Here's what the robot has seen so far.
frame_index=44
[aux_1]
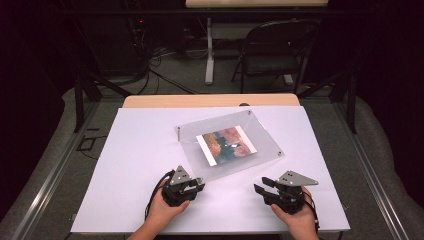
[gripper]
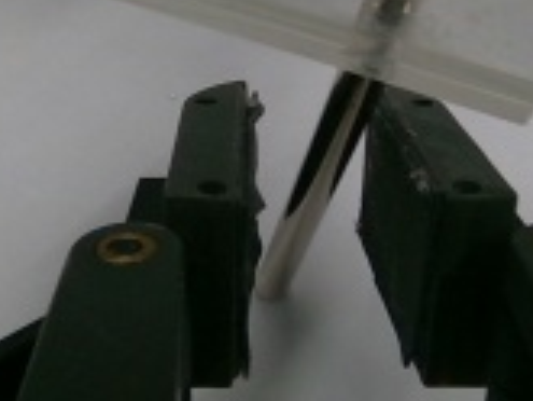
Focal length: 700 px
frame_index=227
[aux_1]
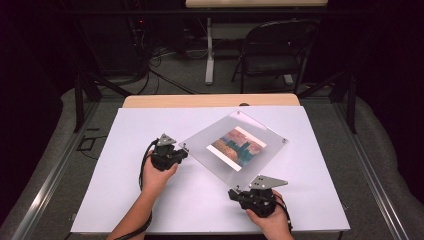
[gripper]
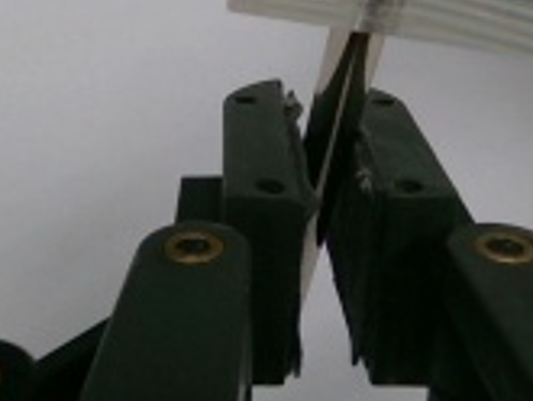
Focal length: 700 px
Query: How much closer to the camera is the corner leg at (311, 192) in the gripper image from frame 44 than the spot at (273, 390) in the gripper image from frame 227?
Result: 5.1 cm
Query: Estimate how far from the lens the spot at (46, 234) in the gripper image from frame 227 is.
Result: ~15.0 cm
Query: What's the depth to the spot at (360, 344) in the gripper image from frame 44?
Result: ~12.2 cm
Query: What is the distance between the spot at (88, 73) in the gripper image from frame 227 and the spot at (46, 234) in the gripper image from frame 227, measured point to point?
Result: ~4.4 cm
